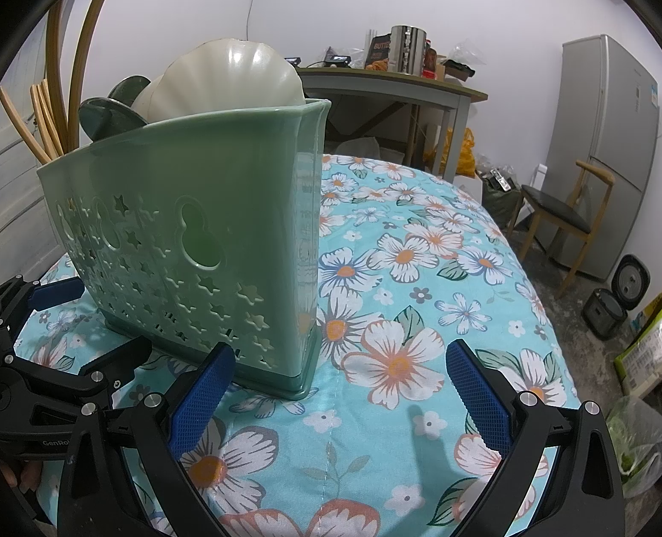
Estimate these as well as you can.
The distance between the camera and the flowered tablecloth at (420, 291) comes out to 20.7 cm.
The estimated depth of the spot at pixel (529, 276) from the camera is 118.3 cm.
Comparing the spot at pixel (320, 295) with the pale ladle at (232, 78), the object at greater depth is the spot at pixel (320, 295).
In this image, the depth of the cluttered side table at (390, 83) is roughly 51.6 cm.
